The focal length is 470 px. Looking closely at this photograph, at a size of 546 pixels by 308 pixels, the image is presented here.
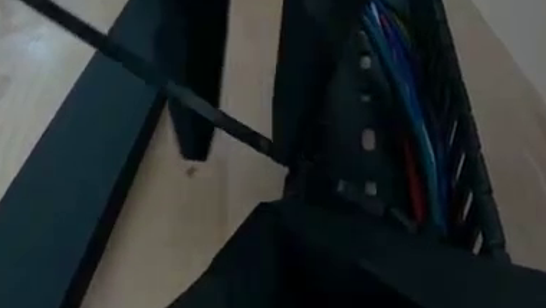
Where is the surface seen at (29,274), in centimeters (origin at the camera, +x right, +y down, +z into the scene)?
(-8.5, 4.2, 15.7)

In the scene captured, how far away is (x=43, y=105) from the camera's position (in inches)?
9.14

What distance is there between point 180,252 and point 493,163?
11.7cm

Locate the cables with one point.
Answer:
[426,137]

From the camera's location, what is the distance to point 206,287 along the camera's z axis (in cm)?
6.5

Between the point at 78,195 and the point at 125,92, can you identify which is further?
the point at 125,92

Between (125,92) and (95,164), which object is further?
(125,92)

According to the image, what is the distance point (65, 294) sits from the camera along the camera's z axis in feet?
0.50

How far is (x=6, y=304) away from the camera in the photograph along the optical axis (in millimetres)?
149

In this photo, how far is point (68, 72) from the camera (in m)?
0.25

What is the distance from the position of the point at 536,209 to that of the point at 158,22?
134 mm

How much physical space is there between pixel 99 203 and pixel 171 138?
0.04 m

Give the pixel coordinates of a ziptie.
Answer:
[88, 29]

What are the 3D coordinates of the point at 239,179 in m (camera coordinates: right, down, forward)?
(-0.014, 0.010, 0.183)

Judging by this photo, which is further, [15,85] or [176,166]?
[15,85]

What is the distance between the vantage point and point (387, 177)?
12.5 cm

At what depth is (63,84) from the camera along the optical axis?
9.54 inches

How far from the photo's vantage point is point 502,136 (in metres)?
0.18

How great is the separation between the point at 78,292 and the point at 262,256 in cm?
10.7
